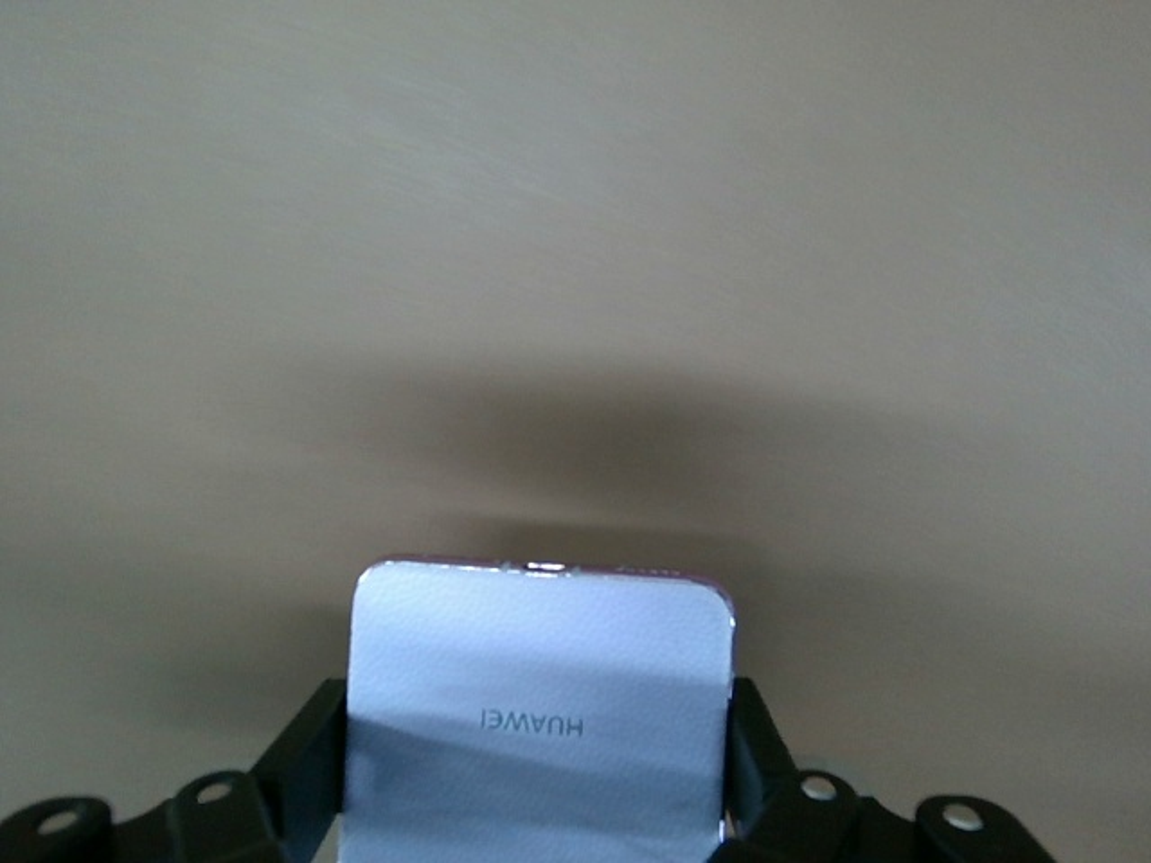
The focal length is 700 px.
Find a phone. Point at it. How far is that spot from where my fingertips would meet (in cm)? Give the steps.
Where the fingertips would meet: at (537, 702), depth ≈ 16.4 cm
Phone: at (536, 705), depth ≈ 12.9 cm
Ahead = object depth − fingertip depth = 12.9 − 16.4 = -3.5 cm
Right of the fingertips ≈ 0.2 cm
Down from the fingertips ≈ -1.3 cm
Distance = √(ahead² + right² + down²) = √((-3.5)² + 0.2² + (-1.3)²) = 3.7 cm
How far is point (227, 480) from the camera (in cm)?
20.8
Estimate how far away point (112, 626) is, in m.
0.217
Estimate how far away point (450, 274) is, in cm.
19.6
